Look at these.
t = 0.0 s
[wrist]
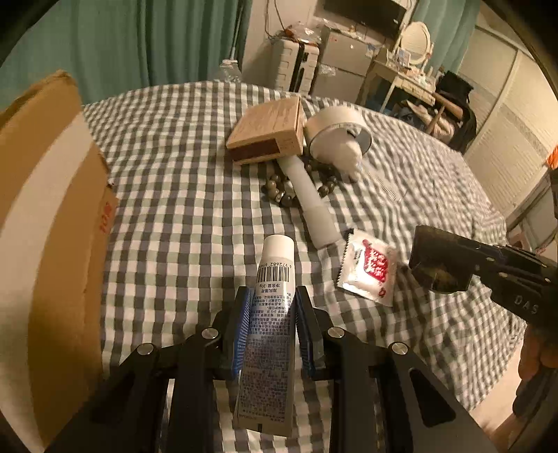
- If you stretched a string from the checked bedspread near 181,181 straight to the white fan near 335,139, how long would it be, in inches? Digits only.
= 6.8
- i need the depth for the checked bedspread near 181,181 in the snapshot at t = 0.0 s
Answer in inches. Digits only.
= 8.1
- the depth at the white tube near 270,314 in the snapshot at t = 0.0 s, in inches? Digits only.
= 3.9
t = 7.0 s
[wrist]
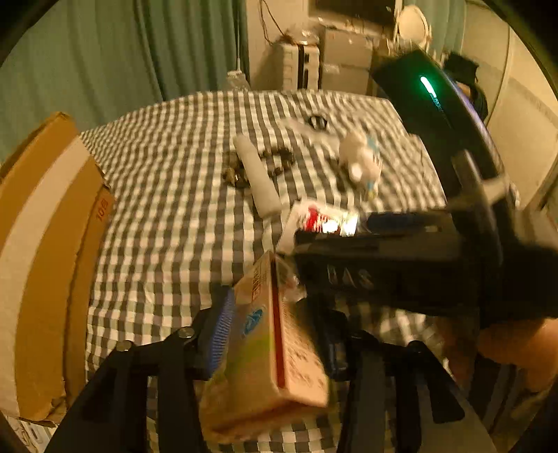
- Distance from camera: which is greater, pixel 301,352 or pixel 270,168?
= pixel 270,168
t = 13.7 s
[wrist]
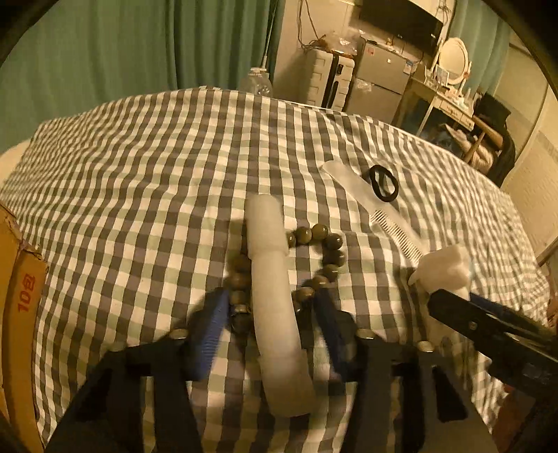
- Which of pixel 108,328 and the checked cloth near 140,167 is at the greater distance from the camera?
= checked cloth near 140,167
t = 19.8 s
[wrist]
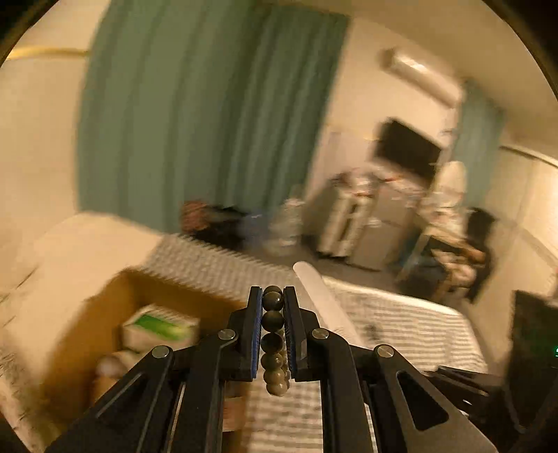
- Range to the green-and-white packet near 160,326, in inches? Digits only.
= 10.0
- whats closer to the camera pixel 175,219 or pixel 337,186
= pixel 175,219
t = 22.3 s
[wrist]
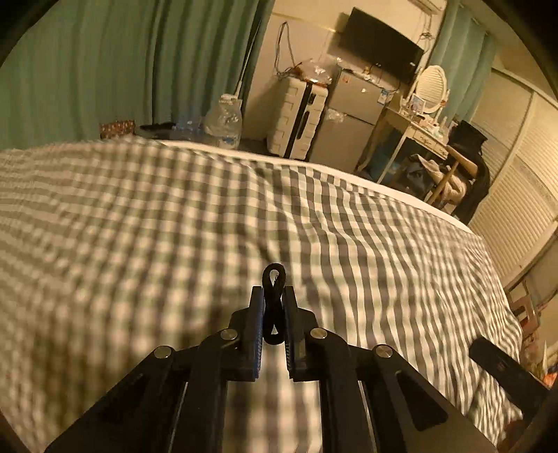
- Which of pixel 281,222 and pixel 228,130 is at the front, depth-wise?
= pixel 281,222
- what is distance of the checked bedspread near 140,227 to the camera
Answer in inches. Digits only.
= 6.6
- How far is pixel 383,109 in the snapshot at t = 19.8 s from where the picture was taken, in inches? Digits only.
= 60.4
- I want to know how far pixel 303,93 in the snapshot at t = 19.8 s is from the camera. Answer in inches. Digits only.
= 63.9
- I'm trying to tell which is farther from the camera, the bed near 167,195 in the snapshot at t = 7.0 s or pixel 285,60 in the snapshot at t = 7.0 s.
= pixel 285,60 in the snapshot at t = 7.0 s
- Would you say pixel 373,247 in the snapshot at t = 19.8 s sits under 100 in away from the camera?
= yep
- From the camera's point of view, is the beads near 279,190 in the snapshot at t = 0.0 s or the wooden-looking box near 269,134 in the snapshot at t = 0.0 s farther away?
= beads
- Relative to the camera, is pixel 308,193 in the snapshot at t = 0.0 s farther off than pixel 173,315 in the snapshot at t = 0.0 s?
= yep
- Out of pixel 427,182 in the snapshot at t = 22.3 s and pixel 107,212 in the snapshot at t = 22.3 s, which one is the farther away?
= pixel 427,182 in the snapshot at t = 22.3 s
